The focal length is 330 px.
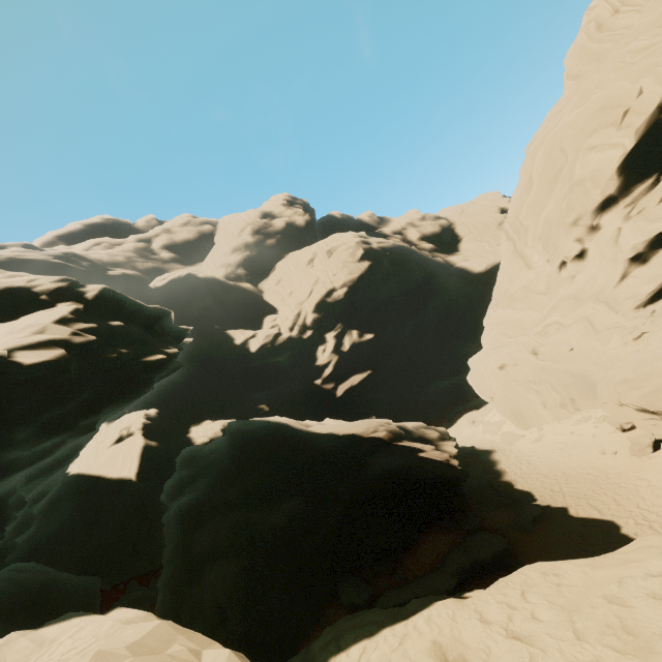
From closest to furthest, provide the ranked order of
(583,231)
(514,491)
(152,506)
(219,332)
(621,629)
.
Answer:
1. (621,629)
2. (514,491)
3. (583,231)
4. (152,506)
5. (219,332)

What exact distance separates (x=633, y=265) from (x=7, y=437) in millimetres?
32652

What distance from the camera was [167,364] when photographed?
12266 millimetres

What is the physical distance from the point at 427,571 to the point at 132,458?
32.0 metres

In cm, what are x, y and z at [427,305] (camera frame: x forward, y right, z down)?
(6450, 1885, -494)

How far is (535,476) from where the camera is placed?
20.5m

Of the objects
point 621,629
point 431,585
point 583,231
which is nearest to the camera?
point 621,629

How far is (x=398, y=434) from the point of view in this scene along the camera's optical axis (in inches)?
832

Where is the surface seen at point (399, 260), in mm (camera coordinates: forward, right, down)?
(65000, 13508, -13914)

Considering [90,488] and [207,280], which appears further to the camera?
[207,280]

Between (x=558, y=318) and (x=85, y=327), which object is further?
(x=558, y=318)

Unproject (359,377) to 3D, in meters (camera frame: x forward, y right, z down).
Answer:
(54.44, 4.68, 7.57)

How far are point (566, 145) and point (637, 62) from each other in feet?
17.1

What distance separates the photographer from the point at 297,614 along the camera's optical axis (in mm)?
14594

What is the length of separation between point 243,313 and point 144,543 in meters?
41.8

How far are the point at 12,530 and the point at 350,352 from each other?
43.3 m

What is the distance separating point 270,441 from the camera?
2066 cm

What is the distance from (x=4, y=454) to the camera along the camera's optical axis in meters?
9.68

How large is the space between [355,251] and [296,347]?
20985 mm

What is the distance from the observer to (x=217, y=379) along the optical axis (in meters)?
52.2

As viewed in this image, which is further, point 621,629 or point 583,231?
point 583,231

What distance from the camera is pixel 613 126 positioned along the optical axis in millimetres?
20531

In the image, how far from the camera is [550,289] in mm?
28031
